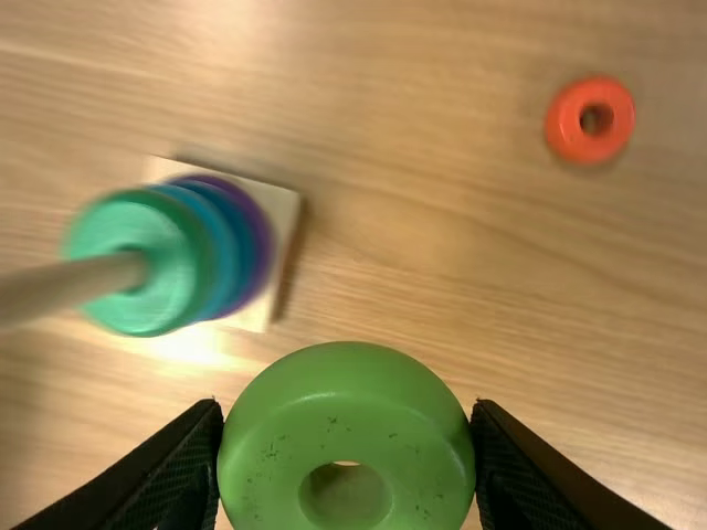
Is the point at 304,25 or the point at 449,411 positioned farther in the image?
the point at 304,25

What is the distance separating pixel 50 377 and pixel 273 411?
0.909ft

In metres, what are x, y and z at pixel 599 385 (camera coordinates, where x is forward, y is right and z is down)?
(0.259, 0.154, 0.073)

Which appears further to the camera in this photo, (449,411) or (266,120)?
(266,120)

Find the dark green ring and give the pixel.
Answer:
(123,221)

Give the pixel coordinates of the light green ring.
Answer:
[345,436]

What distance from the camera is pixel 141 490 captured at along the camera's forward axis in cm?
6.0

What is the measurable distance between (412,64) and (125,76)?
0.165 meters

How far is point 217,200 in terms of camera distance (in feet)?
0.634

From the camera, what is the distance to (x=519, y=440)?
0.233 ft

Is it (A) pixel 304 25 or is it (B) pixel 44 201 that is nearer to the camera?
(A) pixel 304 25

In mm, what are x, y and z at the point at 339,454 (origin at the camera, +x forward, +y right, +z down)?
(80, -1, 35)

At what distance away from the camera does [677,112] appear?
23.1 cm

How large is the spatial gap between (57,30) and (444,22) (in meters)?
0.220

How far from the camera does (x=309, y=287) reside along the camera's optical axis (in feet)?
0.852

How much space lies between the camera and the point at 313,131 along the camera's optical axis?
0.802 feet

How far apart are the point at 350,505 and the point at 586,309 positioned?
217 millimetres

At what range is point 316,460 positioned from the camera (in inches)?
3.16

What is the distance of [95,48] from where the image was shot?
244mm
